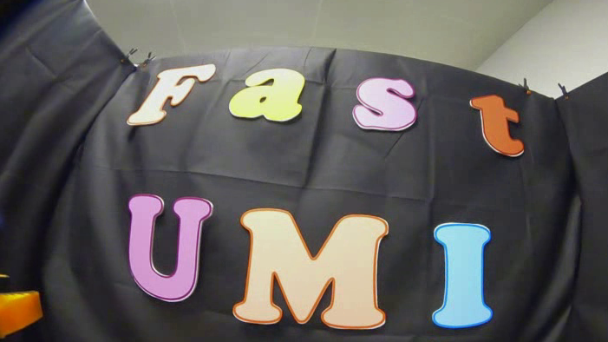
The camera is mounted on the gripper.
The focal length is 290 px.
(1) Tell me if the spot at pixel (395,133) is beyond 0.4 m from the camera.
A) No
B) Yes
Solution: B
(2) Tell me if the spot at pixel (516,74) is beyond 0.7 m from the camera.
A) No
B) Yes
Solution: B
(3) Tell me if the spot at pixel (192,128) is beyond 0.5 m from the camera.
A) Yes
B) No
Solution: A
(4) Tell me if the spot at pixel (375,279) is beyond 1 m from the camera.
A) Yes
B) No
Solution: B
(5) Tell me if the spot at pixel (365,122) is beyond 1.7 m from the camera.
A) No
B) Yes
Solution: A
